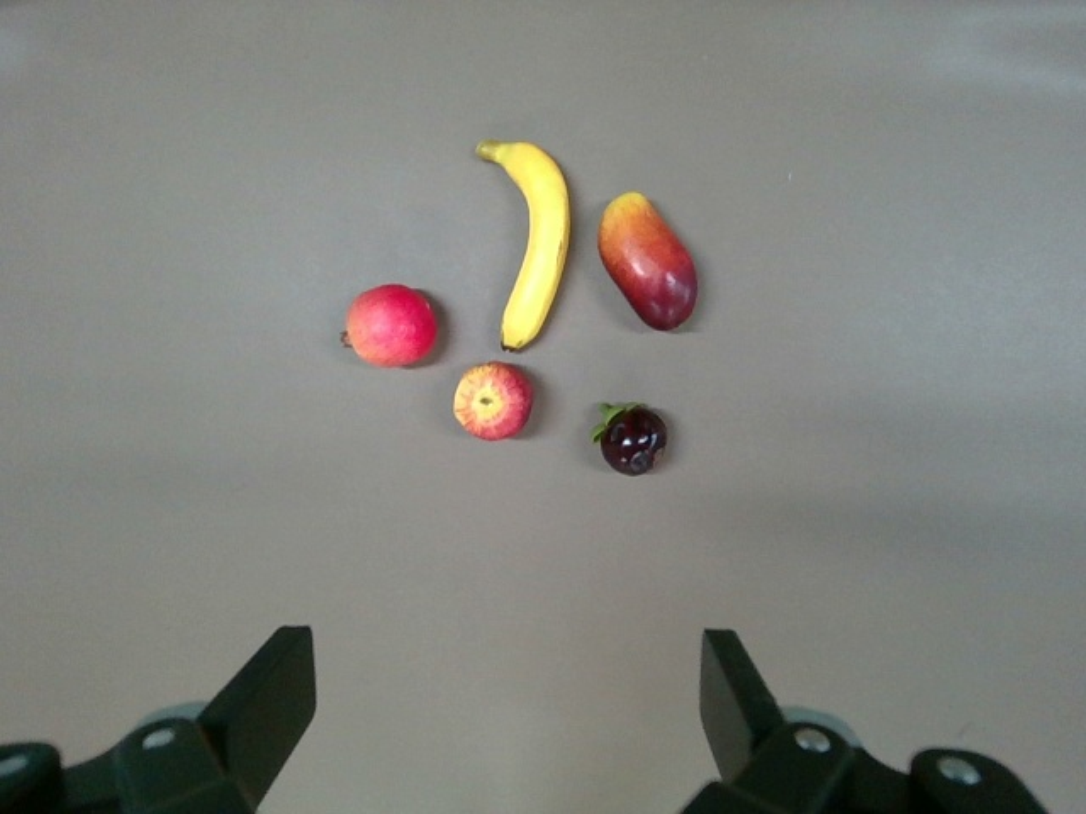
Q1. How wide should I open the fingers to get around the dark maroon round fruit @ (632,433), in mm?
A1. around 61 mm

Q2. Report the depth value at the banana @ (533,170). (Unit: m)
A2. around 0.570 m

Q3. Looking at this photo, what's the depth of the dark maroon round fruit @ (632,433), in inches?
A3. around 22.3 in

